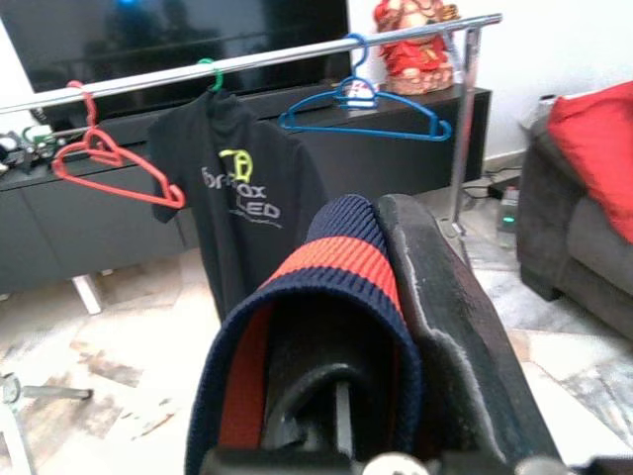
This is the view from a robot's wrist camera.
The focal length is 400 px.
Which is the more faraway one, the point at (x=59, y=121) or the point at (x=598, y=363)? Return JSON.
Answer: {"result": "point at (x=59, y=121)"}
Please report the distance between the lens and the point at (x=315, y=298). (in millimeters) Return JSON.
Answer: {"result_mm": 87}
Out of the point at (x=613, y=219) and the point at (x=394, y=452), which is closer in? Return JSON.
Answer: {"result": "point at (x=394, y=452)"}
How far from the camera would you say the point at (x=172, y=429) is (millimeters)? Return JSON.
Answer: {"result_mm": 1009}
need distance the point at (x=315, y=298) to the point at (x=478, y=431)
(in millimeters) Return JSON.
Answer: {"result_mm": 39}
